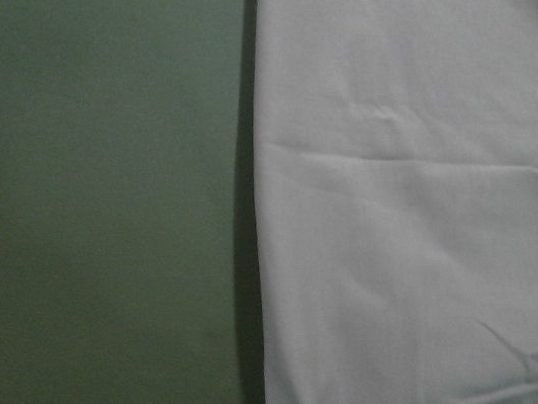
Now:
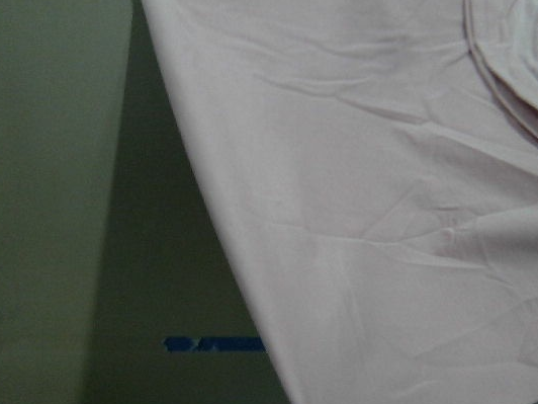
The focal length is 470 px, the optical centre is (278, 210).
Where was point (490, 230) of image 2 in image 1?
out of view
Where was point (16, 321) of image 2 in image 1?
out of view
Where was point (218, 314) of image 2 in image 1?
out of view
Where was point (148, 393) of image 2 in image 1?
out of view
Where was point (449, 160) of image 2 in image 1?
out of view
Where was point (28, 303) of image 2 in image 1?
out of view
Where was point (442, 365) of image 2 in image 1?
out of view
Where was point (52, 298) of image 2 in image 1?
out of view
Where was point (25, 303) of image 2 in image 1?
out of view
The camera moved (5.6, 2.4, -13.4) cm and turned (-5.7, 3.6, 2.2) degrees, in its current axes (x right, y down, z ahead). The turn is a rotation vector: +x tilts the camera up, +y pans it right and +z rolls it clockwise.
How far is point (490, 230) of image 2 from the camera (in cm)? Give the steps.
Match in image 1: out of view, so can't triangulate
Depth by eye ~ 36.4 cm
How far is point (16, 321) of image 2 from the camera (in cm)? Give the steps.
Match in image 1: out of view, so can't triangulate
Depth by eye ~ 28.3 cm
